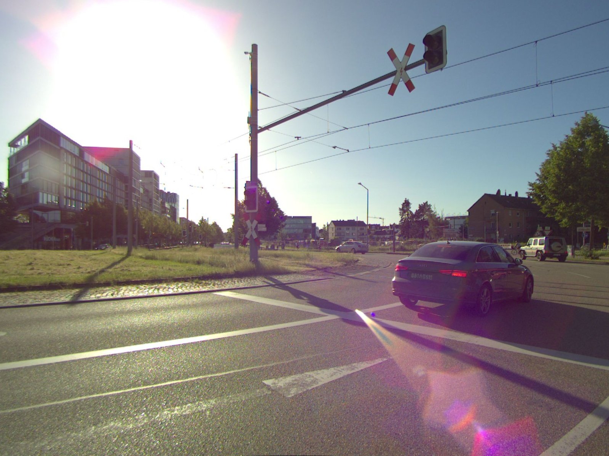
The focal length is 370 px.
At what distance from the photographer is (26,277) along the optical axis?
9.76 metres

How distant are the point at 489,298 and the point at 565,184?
31.0m

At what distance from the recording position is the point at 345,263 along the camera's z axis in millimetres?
18424

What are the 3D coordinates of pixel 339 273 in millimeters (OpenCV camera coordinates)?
(1291, 1637, 13877)

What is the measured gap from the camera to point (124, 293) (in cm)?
881

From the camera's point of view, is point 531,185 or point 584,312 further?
point 531,185

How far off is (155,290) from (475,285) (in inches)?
284

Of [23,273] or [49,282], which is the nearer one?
[49,282]

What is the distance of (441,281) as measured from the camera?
661cm

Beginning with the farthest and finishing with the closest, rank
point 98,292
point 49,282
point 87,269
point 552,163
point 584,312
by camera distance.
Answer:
point 552,163 > point 87,269 > point 49,282 > point 98,292 > point 584,312

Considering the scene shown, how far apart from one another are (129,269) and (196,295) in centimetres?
419

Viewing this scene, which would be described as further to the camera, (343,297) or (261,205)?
(261,205)

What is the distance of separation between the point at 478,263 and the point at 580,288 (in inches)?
227

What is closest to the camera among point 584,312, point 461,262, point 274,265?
point 461,262

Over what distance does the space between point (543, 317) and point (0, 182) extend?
7097cm

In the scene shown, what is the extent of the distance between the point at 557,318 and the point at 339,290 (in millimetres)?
4840

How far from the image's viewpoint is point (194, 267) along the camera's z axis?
43.2ft

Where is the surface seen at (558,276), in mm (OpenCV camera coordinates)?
(9329, 1738, 14028)

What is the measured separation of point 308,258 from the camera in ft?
68.3

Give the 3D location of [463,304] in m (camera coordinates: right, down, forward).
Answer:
(2.84, 1.33, 6.80)

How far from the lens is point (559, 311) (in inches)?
300

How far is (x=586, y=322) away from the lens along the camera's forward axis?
661 centimetres

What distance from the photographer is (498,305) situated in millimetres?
8024
